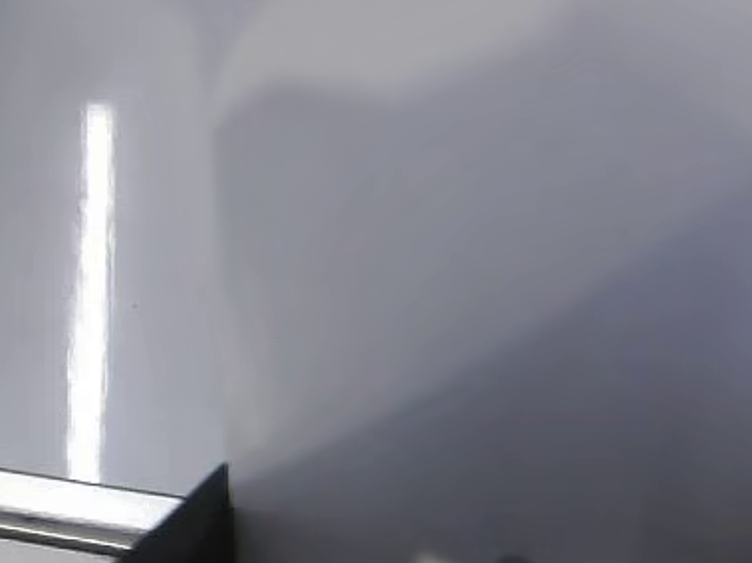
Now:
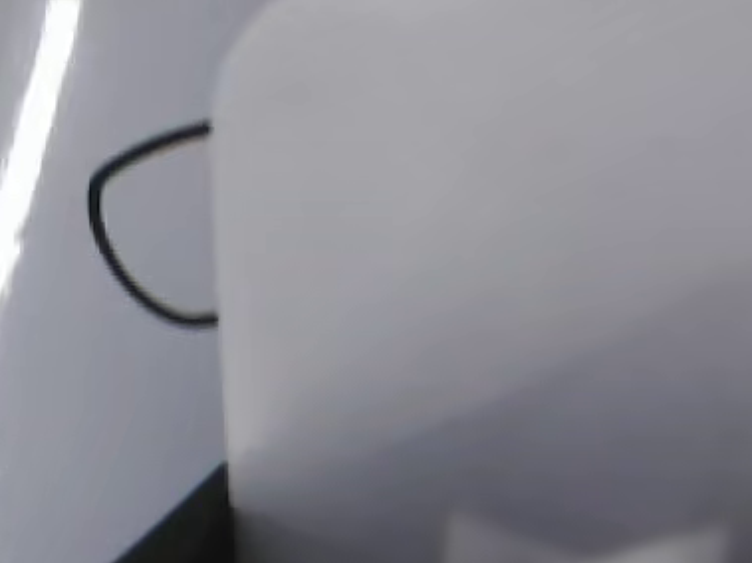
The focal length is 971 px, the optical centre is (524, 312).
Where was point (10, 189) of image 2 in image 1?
out of view
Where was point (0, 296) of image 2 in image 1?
out of view
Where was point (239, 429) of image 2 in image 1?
moved
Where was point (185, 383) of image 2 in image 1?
out of view
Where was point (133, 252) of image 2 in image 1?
out of view
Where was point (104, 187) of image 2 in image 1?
out of view
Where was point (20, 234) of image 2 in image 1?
out of view
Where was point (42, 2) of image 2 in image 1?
out of view
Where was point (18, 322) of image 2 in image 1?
out of view
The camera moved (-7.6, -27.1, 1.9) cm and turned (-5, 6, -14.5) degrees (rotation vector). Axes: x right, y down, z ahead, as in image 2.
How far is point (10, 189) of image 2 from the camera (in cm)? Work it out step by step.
Match in image 1: out of view, so can't triangulate
Estimated depth ≈ 17.7 cm
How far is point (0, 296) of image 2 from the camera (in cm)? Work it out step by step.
Match in image 1: out of view, so can't triangulate
Estimated depth ≈ 18.2 cm
